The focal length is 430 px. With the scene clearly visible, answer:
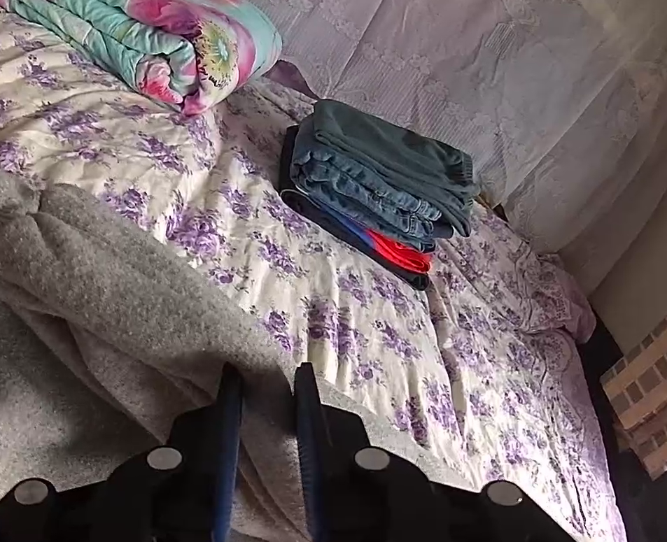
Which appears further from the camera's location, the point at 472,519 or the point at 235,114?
the point at 235,114

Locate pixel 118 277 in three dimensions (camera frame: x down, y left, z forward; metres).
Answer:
(0.002, 0.060, 0.111)

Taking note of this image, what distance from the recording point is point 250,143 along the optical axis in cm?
57.3

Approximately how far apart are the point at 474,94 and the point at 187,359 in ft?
2.90

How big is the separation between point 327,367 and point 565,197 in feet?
2.82

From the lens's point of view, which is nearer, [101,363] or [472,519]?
[472,519]

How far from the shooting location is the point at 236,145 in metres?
0.53

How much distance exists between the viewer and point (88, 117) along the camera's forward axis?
0.33 m

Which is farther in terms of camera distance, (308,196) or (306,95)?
(306,95)

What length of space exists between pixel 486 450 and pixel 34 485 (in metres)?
0.49

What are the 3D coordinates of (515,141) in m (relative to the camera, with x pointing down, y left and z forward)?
(-0.279, -0.408, 0.859)

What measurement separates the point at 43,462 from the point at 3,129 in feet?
0.92

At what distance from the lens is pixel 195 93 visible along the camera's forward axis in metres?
0.47

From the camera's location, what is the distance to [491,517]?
0.06m

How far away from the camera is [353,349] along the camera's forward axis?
399 mm

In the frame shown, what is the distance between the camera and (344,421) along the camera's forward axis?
9.1 centimetres

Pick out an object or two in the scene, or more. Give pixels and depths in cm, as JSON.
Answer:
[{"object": "floral bed", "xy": [340, 331], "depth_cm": 41.2}]

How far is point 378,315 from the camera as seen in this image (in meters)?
0.48
